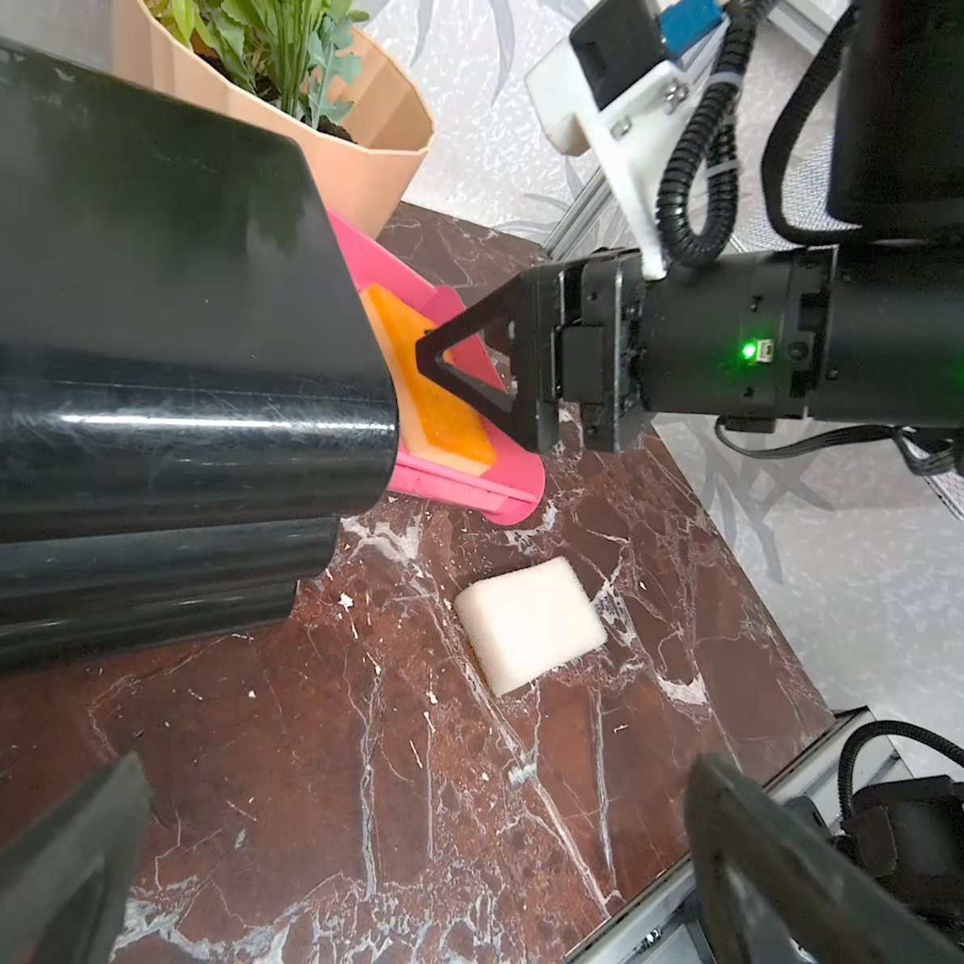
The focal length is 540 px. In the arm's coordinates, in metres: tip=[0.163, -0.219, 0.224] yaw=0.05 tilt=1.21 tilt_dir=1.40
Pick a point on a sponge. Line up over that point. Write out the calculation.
Sponge: pixel (443, 433)
Where the gripper would land: (167, 882)
Gap right in the picture ≈ 0.074 m
Gap up in the picture ≈ 0.190 m
Picture right, in the arm's axes = (cos(yaw), sin(yaw)) = (cos(0.05), sin(0.05)) = (0.999, 0.050)
Picture up, in the arm's axes = (-sin(yaw), cos(yaw)) = (-0.050, 0.999)
Move = gap right × picture right + gap up × picture up = 0.074 × (0.999, 0.050) + 0.190 × (-0.050, 0.999) = (0.064, 0.194) m
New position = tip + move = (0.163, -0.219) + (0.064, 0.194) = (0.227, -0.025) m
Length of the move = √(0.064² + 0.194²) = 0.204 m
Lined up before moving (within 0.02 m)? 0.204 ≥ 0.02, so no
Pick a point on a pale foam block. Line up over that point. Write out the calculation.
Pale foam block: pixel (528, 617)
Where the gripper would land: (167, 882)
Gap right in the picture ≈ 0.204 m
Gap up in the picture ≈ 0.153 m
Picture right, in the arm's axes = (cos(yaw), sin(yaw)) = (cos(0.05), sin(0.05)) = (0.999, 0.050)
Picture up, in the arm's axes = (-sin(yaw), cos(yaw)) = (-0.050, 0.999)
Move = gap right × picture right + gap up × picture up = 0.204 × (0.999, 0.050) + 0.153 × (-0.050, 0.999) = (0.196, 0.163) m
New position = tip + move = (0.163, -0.219) + (0.196, 0.163) = (0.359, -0.056) m
Length of the move = √(0.196² + 0.163²) = 0.255 m
Lined up before moving (within 0.02 m)? 0.255 ≥ 0.02, so no
